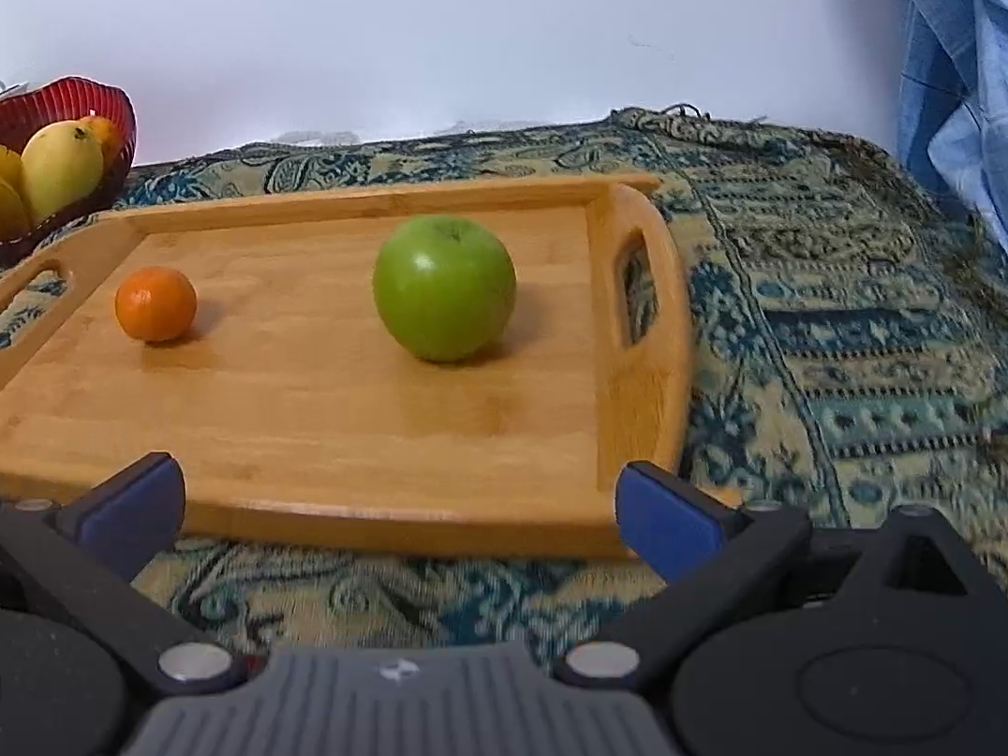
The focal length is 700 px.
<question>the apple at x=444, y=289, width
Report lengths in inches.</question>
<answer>2.3 inches, roughly.</answer>
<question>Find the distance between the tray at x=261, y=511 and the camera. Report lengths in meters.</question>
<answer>Roughly 0.214 meters from the viewpoint.</answer>
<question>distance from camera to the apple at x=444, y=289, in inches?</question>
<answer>Maybe 10.6 inches.</answer>
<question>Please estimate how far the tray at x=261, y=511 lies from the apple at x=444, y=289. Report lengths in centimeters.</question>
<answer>11.0 centimeters or so.</answer>
